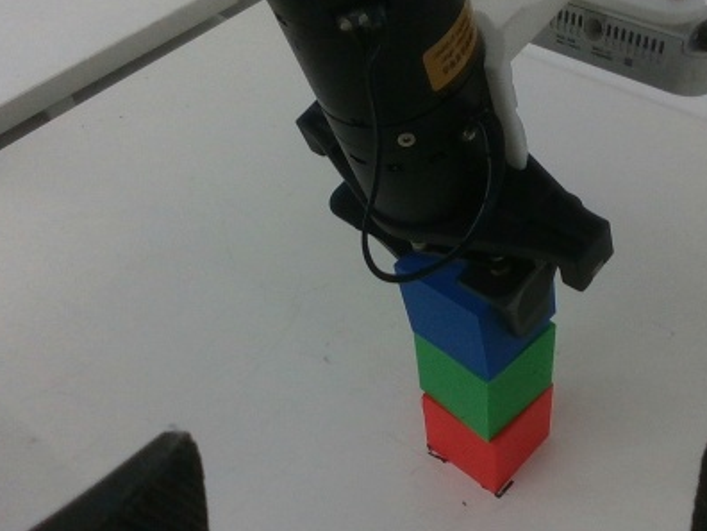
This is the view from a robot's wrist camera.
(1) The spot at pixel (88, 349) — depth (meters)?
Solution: about 0.551 metres
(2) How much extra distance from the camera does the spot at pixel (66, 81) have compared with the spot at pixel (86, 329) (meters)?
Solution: about 0.229 metres
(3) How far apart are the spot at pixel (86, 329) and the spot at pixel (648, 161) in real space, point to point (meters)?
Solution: about 0.426 metres
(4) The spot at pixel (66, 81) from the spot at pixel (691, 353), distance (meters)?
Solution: about 0.613 metres
